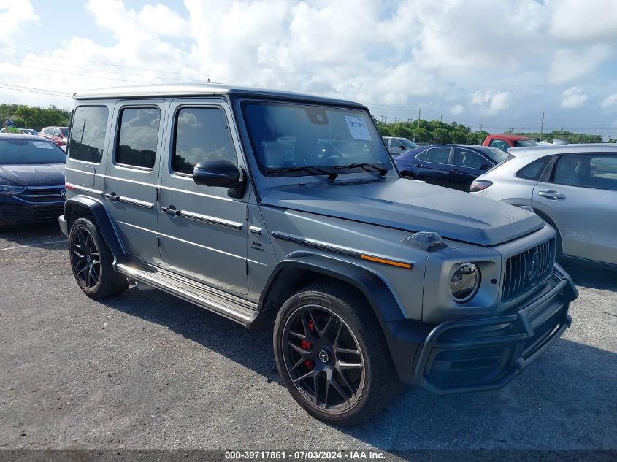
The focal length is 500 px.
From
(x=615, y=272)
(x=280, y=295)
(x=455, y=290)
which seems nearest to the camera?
(x=455, y=290)

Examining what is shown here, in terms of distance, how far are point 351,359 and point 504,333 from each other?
0.87m

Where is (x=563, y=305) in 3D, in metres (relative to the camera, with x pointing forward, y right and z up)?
(3.27, 1.67, -0.49)

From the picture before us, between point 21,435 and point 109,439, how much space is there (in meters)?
0.54

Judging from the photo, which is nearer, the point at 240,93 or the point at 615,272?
the point at 240,93

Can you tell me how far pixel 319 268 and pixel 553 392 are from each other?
1.95 metres

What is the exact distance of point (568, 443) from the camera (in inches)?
115

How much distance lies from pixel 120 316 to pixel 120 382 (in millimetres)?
1329

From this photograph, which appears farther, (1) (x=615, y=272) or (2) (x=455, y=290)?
(1) (x=615, y=272)

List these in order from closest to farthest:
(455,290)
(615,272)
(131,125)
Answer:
(455,290) → (131,125) → (615,272)

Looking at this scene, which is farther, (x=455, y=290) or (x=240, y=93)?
(x=240, y=93)

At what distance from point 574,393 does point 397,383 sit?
1.49 meters

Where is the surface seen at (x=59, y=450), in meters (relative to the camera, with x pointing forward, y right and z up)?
(2.84, -1.42, -1.25)

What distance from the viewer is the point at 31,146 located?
9047 mm

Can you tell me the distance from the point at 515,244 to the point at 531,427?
1150mm

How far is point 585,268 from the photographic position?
21.1 feet

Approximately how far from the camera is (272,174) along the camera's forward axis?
3475 millimetres

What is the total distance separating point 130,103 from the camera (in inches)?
177

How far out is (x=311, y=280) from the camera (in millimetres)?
3281

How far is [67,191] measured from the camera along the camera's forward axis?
5.37 m

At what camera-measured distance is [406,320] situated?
269 centimetres

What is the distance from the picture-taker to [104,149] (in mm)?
4793

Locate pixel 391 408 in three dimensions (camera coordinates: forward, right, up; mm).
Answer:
(3293, 544, -1171)
